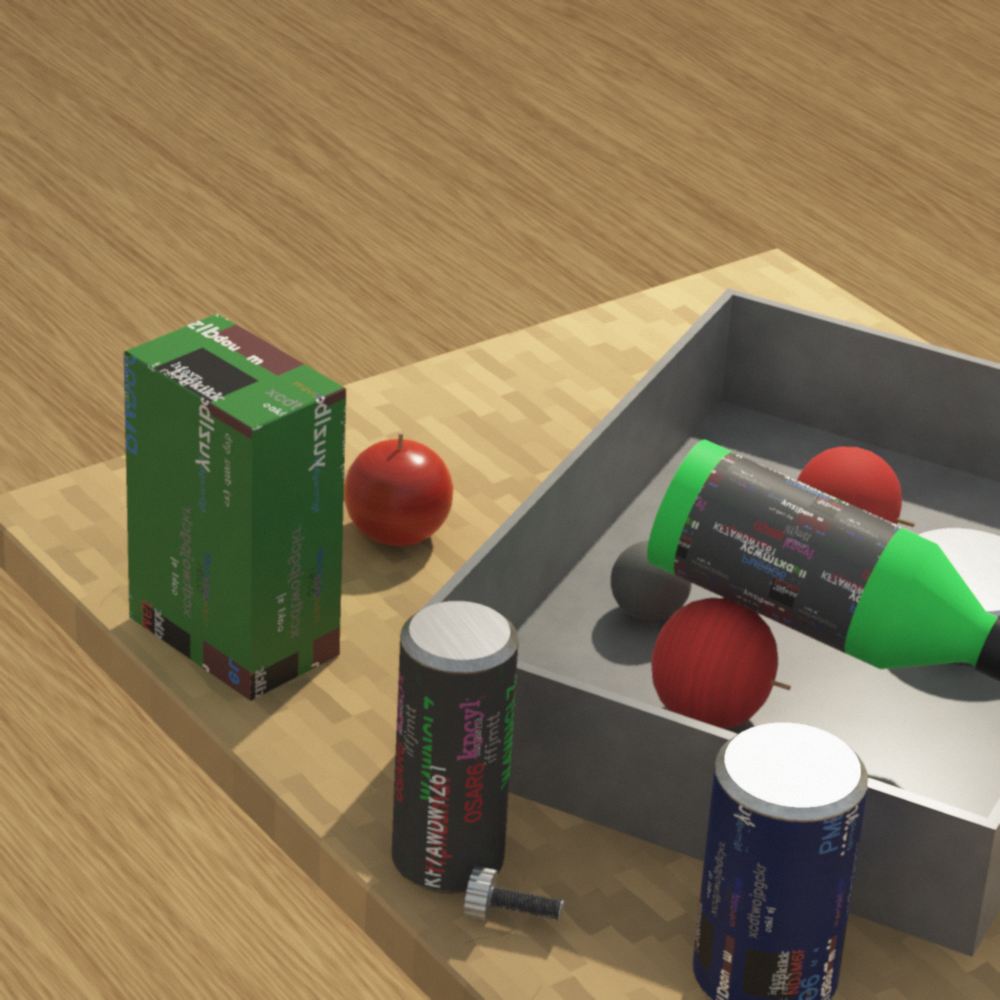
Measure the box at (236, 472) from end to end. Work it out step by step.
Actual size ≈ 18.7 cm
Endpoints: (233, 323), (241, 694)
Apparent size = √((241 − 233)² + (694 − 323)²) = 371 px
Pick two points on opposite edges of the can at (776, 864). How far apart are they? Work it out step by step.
Actual size ≈ 6.5 cm
Endpoints: (704, 856), (854, 873)
Apparent size = √((854 − 704)² + (873 − 856)²) = 151 px
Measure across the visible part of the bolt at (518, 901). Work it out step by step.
Actual size ≈ 4.4 cm
Endpoints: (467, 891), (562, 911)
Apparent size = √((562 − 467)² + (911 − 891)²) = 97 px
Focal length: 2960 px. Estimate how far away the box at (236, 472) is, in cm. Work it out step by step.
Distance from the camera = focal length × actual size ÷ apparent size = 2960 × 18.7 ÷ 371 = 149.2 cm
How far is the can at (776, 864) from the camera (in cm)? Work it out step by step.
Distance from the camera = focal length × actual size ÷ apparent size = 2960 × 6.5 ÷ 151 = 127.4 cm
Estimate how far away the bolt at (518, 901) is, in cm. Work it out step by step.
Distance from the camera = focal length × actual size ÷ apparent size = 2960 × 4.4 ÷ 97 = 134.3 cm
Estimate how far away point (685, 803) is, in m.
1.393
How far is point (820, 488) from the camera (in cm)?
158.8
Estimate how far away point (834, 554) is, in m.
1.425
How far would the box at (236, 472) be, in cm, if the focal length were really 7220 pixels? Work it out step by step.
Distance from the camera = focal length × actual size ÷ apparent size = 7220 × 18.7 ÷ 371 = 363.9 cm
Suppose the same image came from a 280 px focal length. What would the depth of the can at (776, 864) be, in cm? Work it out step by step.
Distance from the camera = focal length × actual size ÷ apparent size = 280 × 6.5 ÷ 151 = 12.1 cm
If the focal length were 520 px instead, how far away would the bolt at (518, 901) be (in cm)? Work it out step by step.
Distance from the camera = focal length × actual size ÷ apparent size = 520 × 4.4 ÷ 97 = 23.6 cm
